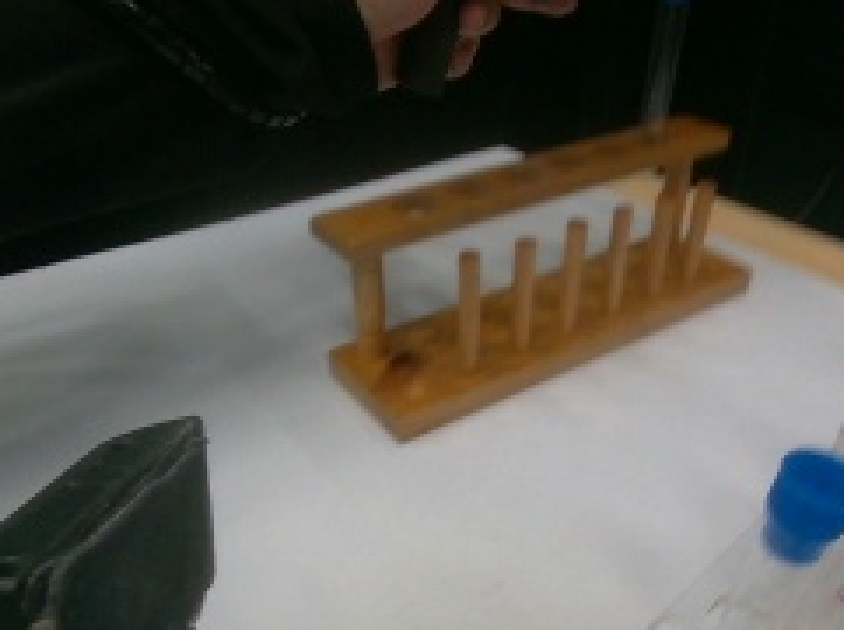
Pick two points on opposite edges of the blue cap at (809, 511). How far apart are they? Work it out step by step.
Actual size ≈ 2.3 cm
Edge pixels: (790, 561), (832, 454)
Apparent size = √((832 − 790)² + (561 − 454)²) = 115 px
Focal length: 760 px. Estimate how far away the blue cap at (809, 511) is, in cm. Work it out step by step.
Distance = focal length × actual size ÷ apparent size = 760 × 2.3 ÷ 115 = 15.2 cm
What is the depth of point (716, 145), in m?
0.413
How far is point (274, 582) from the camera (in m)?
0.277
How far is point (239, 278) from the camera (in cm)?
47.0
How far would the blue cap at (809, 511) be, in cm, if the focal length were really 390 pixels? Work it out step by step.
Distance = focal length × actual size ÷ apparent size = 390 × 2.3 ÷ 115 = 7.8 cm
